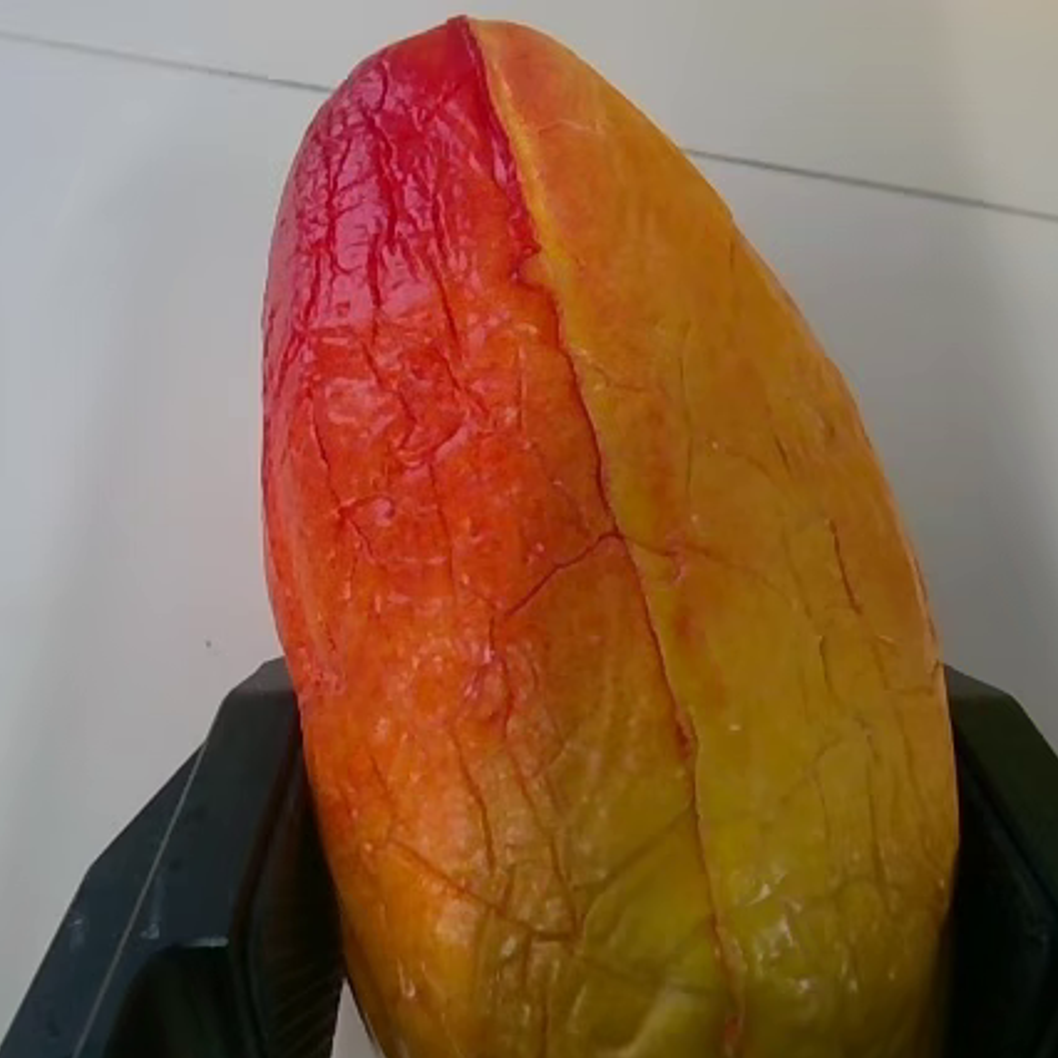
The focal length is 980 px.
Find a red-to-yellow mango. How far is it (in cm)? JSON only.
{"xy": [607, 624], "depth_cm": 5.9}
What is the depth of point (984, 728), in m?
0.071
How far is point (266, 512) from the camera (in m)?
0.074
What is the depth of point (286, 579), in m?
0.070
